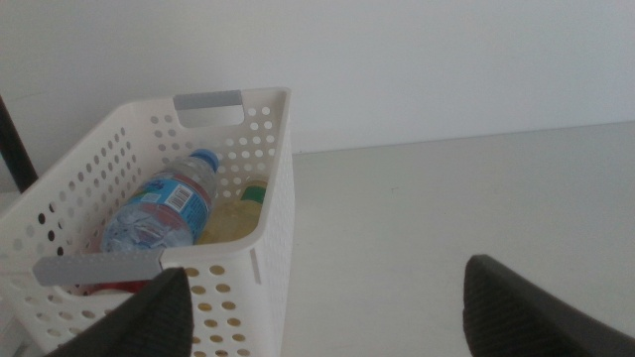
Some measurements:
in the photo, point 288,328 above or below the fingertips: below
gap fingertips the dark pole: 40.6 centimeters
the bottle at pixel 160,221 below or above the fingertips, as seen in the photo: above
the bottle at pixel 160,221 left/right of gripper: left
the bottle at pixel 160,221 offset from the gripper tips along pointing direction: 23.1 centimeters
